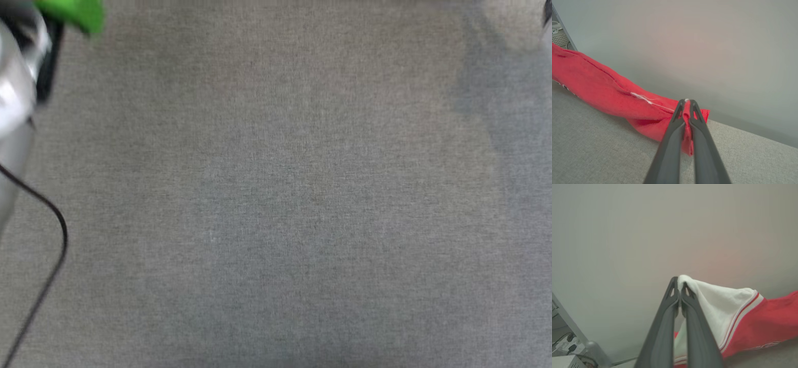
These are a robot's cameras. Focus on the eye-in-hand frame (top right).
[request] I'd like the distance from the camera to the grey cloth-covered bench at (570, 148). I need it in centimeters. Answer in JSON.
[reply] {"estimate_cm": 20.2}
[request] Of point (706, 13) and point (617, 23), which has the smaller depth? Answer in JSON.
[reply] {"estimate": "point (706, 13)"}
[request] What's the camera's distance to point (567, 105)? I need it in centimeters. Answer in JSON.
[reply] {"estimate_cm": 26.5}
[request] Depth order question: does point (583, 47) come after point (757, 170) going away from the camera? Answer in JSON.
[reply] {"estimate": true}
